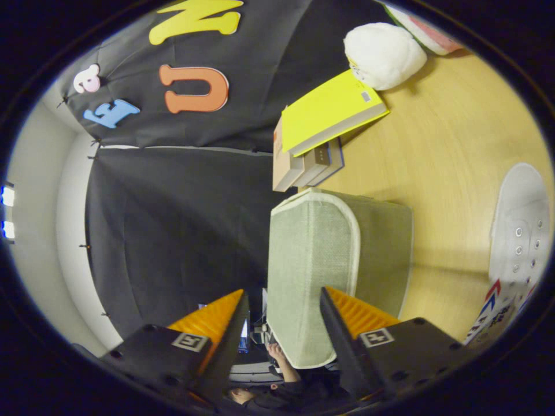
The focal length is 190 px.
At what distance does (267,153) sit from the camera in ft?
3.158

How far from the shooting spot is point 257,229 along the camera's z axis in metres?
0.944

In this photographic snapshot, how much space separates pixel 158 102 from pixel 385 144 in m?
0.871

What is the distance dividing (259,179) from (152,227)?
2.172 ft

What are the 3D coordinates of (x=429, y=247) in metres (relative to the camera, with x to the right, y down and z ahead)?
(0.203, 0.059, 0.181)

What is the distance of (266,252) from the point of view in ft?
3.112

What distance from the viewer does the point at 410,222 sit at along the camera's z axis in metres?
0.214

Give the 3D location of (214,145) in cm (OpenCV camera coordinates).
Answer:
(-33.3, -37.8, 89.7)

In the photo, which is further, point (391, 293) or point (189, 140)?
point (189, 140)

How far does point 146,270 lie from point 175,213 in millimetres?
437

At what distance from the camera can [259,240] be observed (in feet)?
3.097

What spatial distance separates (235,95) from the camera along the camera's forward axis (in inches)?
22.53

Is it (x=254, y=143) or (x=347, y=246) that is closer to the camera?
(x=347, y=246)

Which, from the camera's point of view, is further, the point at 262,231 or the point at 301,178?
the point at 262,231

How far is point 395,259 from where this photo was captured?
0.631 ft

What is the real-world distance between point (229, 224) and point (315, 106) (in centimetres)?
74.4

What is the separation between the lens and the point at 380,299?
0.576ft

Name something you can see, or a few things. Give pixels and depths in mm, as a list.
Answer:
- box (381, 254): 186 mm
- lid (312, 271): 153 mm
